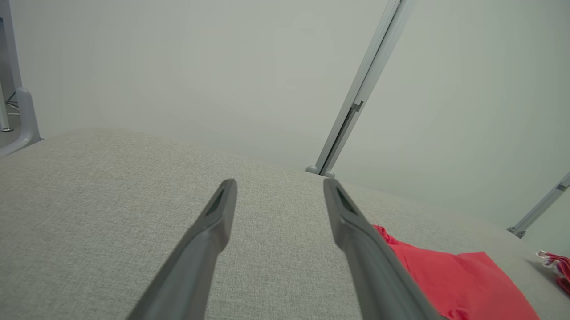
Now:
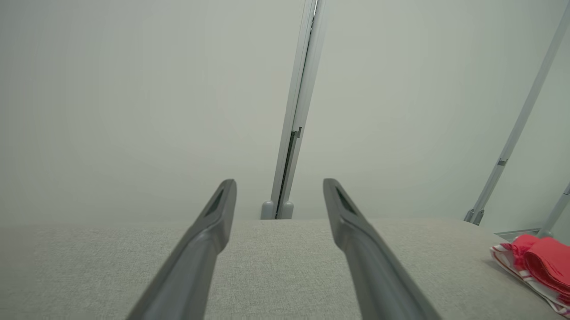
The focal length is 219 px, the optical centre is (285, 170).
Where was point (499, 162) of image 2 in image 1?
[559, 187]
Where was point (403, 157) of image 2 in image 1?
[456, 154]
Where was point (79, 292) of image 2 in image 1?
[186, 179]
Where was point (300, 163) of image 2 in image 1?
[352, 136]
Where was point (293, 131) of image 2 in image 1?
[353, 104]
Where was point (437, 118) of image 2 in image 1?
[505, 121]
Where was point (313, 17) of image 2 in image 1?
out of view
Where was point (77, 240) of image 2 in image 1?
[177, 147]
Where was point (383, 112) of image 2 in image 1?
[449, 103]
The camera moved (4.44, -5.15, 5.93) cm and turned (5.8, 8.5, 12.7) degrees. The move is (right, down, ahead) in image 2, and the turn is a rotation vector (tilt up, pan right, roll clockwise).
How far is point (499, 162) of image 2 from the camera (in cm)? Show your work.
Match in image 1: (559, 187)
Lens distortion: too large to triangulate
Depth by eye ≈ 102.0 cm
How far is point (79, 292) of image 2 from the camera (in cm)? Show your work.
Match in image 1: (186, 179)
Lens distortion: too large to triangulate
Depth by eye ≈ 21.2 cm
